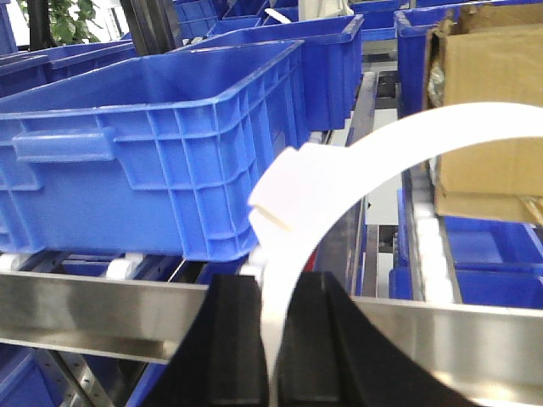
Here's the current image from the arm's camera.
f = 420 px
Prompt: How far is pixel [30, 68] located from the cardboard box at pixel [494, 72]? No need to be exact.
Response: roughly 787 mm

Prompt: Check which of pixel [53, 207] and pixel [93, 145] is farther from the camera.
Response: pixel [53, 207]

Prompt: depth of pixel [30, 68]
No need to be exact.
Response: roughly 800 mm

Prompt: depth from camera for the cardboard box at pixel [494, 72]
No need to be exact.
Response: roughly 378 mm

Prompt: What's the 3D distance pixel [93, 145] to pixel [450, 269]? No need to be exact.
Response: roughly 341 mm

